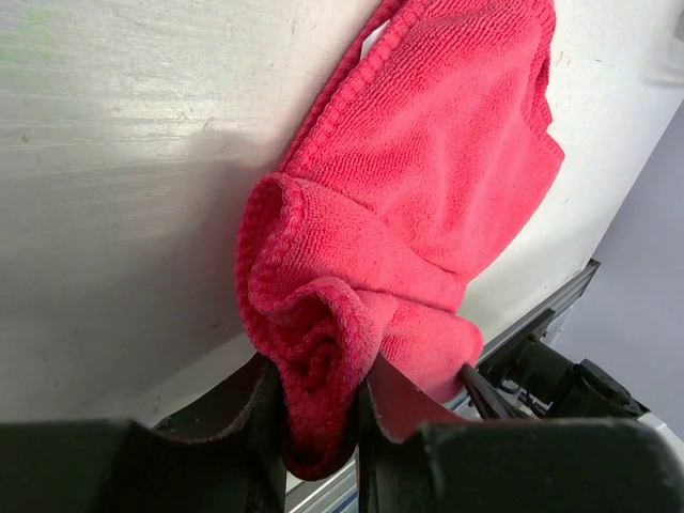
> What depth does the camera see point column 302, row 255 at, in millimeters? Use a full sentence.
Relative to the camera, point column 302, row 255 sits at a depth of 112 mm.
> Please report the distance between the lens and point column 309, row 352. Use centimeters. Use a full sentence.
The distance between the lens and point column 309, row 352 is 11 cm.
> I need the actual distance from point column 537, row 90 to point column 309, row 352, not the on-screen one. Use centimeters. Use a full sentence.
The distance of point column 537, row 90 from point column 309, row 352 is about 16 cm.
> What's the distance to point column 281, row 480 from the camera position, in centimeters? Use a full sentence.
In camera coordinates, point column 281, row 480 has a depth of 11 cm.
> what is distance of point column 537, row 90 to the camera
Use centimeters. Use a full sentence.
Point column 537, row 90 has a depth from the camera of 19 cm.
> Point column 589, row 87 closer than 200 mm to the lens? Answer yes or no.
No
